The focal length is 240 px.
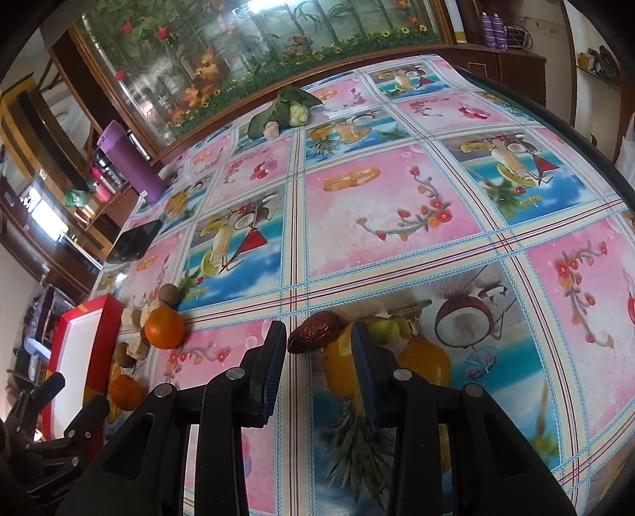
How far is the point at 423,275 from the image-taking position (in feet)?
0.438

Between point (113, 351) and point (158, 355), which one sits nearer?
point (158, 355)

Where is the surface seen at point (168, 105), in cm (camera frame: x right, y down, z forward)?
(-85.2, -92.1, 99.1)

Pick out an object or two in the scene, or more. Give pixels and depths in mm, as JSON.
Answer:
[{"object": "date", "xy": [314, 332], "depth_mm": 124}]

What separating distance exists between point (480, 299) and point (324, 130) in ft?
0.971

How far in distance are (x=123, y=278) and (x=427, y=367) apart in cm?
41.2

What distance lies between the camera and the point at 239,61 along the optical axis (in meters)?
0.886

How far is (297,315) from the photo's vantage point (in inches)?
5.90

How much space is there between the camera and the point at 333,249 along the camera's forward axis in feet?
0.561

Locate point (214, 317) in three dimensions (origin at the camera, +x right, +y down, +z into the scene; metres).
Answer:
(-0.079, 0.041, 0.175)

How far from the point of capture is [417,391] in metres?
0.066

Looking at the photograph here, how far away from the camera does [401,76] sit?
0.335 m

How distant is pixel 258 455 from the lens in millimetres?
102

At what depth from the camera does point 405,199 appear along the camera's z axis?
17.4 cm

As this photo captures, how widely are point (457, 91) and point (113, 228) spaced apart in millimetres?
2436

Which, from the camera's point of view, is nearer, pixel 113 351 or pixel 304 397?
pixel 304 397

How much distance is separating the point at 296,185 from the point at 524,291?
0.712ft

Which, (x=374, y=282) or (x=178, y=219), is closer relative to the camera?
(x=374, y=282)
